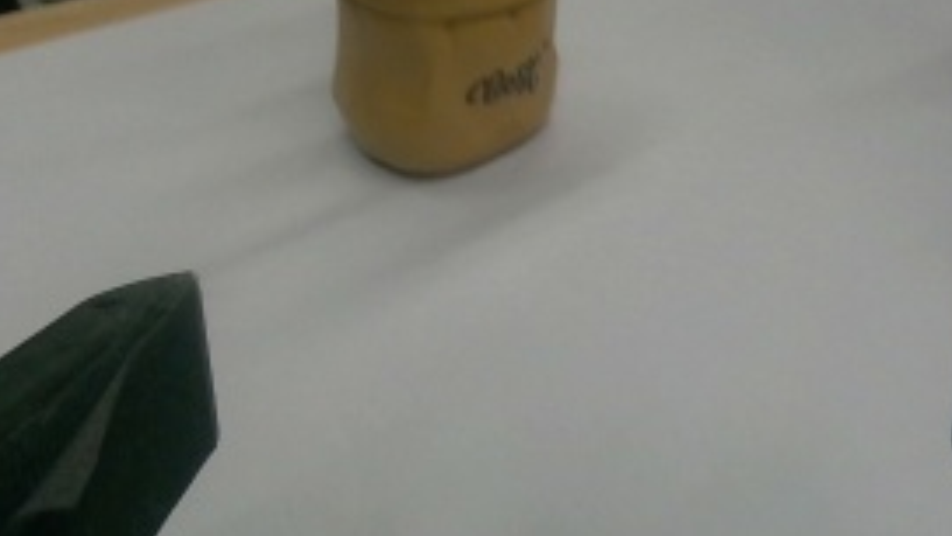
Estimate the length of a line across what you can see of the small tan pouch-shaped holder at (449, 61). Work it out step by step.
Real size ~ 7.2 cm
Opposite edges: (341, 31), (551, 31)
Size in pixels = 551 - 341 = 210 px
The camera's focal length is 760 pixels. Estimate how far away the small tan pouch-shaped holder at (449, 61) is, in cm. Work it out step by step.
Distance = focal length * real size / size in pixels = 760 * 7.2 / 210 = 26.1 cm
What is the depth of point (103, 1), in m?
0.438
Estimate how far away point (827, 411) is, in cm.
20.1
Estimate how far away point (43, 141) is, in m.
0.291
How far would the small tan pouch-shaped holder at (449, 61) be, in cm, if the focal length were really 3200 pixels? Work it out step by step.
Distance = focal length * real size / size in pixels = 3200 * 7.2 / 210 = 109.7 cm
